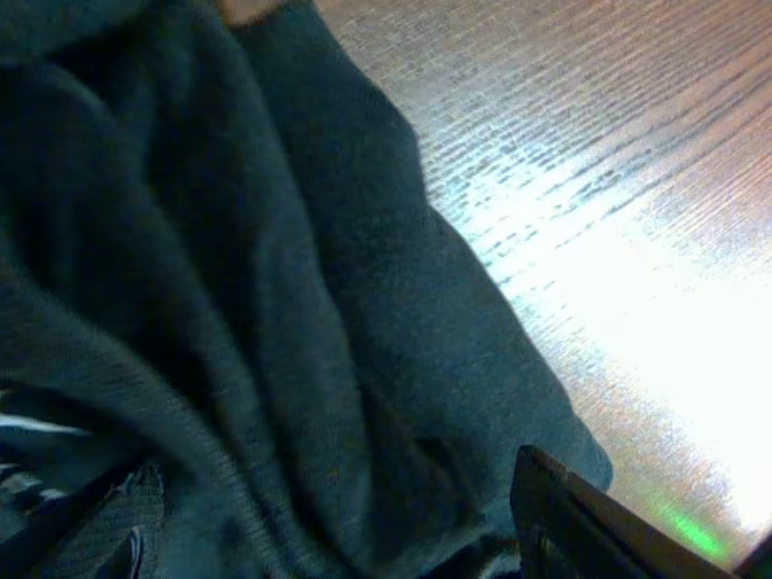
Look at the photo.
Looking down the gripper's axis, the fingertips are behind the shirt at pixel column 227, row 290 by 3.2cm.
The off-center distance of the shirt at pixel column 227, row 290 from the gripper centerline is 2.4cm left.
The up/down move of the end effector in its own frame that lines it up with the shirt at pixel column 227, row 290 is 2.2cm up.
